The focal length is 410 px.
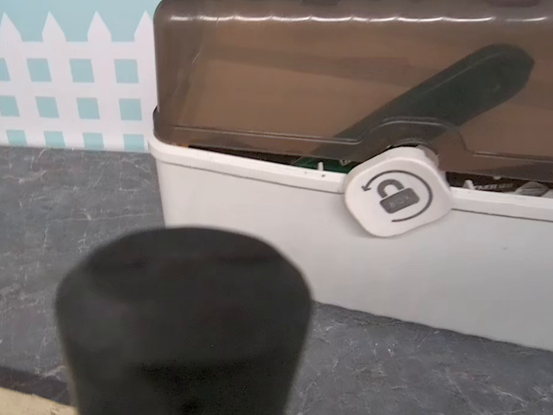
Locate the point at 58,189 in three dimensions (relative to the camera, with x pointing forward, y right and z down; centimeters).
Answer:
(43.3, -25.7, -1.9)

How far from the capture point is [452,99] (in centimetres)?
24.9

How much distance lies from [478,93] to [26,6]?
46.8cm

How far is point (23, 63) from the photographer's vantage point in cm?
46.0

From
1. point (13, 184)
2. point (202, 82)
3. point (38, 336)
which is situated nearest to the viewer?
point (202, 82)

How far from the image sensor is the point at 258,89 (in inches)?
9.90

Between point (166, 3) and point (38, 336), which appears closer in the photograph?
point (166, 3)

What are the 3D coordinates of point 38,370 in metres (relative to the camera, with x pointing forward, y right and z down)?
(0.279, -0.180, 0.117)

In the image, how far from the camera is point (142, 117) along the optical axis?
520mm

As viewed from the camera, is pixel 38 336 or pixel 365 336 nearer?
pixel 38 336

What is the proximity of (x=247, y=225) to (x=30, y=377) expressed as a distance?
197 mm

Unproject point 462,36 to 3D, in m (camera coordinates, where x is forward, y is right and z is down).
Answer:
(0.233, 0.089, -0.081)

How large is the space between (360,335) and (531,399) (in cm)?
10.8

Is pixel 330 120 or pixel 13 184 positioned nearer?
pixel 330 120

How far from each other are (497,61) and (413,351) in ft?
0.665

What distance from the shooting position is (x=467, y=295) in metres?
0.333

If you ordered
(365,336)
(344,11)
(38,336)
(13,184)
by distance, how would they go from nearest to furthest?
(344,11) < (38,336) < (365,336) < (13,184)

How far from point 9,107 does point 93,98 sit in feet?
0.426

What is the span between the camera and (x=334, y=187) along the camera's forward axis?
27.0 cm

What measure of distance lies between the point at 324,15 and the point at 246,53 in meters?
0.046

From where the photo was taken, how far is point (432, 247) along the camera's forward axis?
303 millimetres

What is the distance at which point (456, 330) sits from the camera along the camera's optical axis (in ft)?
1.192

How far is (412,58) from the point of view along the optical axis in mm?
239
